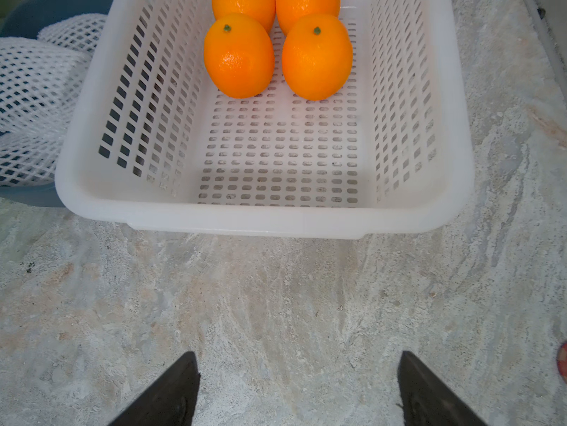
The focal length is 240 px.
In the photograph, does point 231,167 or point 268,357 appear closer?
point 268,357

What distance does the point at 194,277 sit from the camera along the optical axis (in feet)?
0.807

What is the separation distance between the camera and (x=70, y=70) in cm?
27.3

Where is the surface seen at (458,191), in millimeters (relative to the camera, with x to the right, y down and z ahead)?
(100, -11, 132)

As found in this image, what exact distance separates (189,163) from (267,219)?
16.7 cm

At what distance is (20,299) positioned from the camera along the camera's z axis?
10.38 inches

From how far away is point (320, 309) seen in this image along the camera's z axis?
0.723 feet

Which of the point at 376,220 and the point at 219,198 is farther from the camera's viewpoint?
the point at 219,198

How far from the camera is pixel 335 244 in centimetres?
23.7

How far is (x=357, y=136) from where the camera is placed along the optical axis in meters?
0.265

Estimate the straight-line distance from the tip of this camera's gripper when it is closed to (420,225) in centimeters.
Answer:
9.6

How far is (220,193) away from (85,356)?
19.7cm

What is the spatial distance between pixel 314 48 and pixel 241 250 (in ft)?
0.656

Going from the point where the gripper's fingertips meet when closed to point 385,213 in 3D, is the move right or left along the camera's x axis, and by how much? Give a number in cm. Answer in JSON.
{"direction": "right", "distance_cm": 5.4}

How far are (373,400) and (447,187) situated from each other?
17.2 cm

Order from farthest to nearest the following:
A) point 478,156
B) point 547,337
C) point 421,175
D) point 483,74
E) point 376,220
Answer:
point 483,74 > point 478,156 > point 547,337 > point 421,175 > point 376,220

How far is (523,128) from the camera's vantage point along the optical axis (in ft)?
0.826

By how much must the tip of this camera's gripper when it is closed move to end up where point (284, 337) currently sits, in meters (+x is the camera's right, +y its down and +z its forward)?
(-0.004, 0.052, 0.124)

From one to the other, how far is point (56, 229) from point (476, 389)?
448mm

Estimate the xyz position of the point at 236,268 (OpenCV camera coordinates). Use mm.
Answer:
(-47, 53, 243)

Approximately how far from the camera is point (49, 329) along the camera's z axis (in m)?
0.249

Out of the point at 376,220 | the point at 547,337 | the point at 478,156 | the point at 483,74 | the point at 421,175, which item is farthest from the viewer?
the point at 483,74

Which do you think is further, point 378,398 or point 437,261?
point 437,261

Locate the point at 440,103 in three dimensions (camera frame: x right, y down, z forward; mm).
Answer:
(102, -66, 154)

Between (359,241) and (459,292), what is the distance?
0.323 feet

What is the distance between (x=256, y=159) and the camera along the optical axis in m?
0.271

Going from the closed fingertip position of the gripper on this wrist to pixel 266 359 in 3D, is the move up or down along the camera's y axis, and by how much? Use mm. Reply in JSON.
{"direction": "down", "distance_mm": 69}
